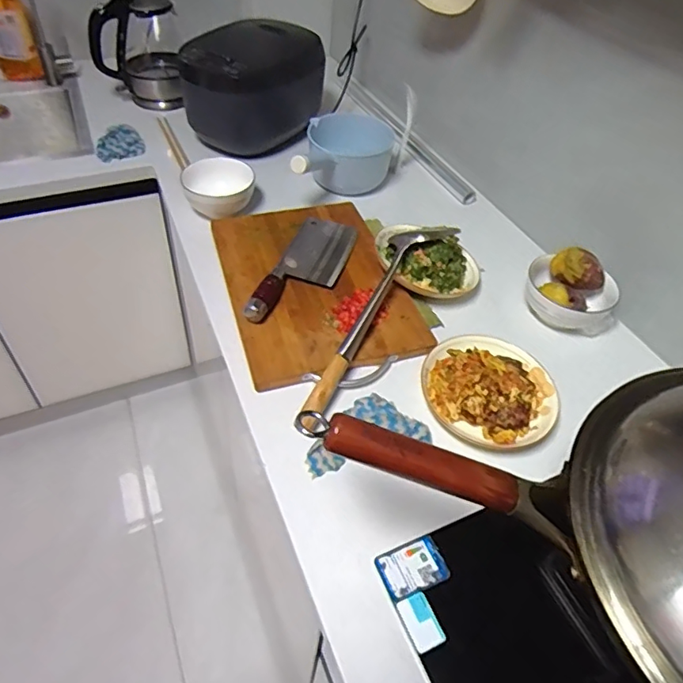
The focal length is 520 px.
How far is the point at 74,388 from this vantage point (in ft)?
4.530

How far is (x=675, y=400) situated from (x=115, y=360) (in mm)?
1277

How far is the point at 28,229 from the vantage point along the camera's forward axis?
103.4 cm

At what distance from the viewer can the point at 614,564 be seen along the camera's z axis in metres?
0.415

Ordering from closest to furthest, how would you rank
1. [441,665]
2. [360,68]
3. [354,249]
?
[441,665] < [354,249] < [360,68]

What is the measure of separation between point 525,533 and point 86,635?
3.943 feet

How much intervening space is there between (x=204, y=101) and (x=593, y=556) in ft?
3.333

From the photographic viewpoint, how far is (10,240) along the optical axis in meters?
1.042

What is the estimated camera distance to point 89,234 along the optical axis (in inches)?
43.18

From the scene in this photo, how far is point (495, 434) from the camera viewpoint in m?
0.651

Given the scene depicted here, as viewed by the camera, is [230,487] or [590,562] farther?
[230,487]

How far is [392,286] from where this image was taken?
2.627 ft

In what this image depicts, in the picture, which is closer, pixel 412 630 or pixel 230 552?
pixel 412 630

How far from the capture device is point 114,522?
4.805 ft

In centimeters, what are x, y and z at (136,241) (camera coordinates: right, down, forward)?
(-45.9, -22.6, 114.7)

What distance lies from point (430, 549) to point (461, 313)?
36.9cm

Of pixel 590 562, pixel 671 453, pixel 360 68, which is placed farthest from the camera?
pixel 360 68

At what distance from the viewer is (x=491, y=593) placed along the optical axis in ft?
2.087

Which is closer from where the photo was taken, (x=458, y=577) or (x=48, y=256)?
(x=458, y=577)

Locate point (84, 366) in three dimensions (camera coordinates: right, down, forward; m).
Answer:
(-0.678, 0.061, 1.372)

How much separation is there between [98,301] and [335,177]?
694 millimetres

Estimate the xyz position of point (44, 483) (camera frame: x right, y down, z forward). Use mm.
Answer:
(-826, 391, 1472)

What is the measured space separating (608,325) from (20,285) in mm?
1184
